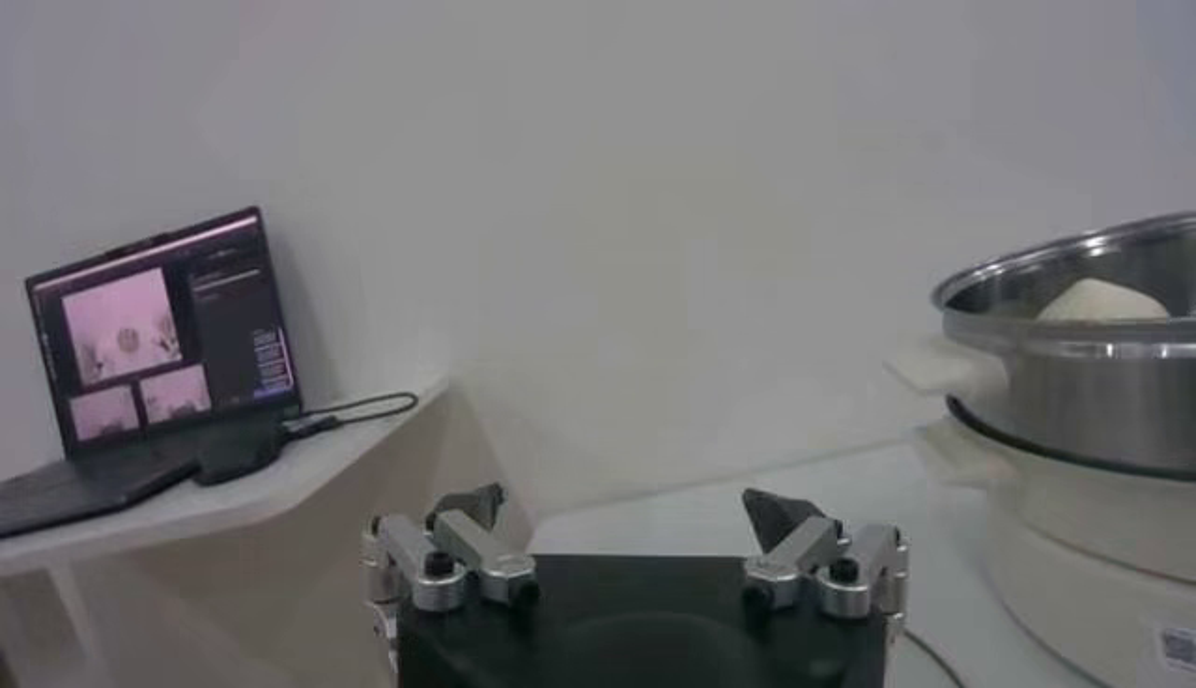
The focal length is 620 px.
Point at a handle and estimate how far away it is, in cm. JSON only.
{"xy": [937, 367], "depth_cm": 36.0}
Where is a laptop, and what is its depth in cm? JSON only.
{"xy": [163, 346], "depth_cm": 77.2}
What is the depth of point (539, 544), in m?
0.705
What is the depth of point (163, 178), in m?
0.775
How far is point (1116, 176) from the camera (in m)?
0.627
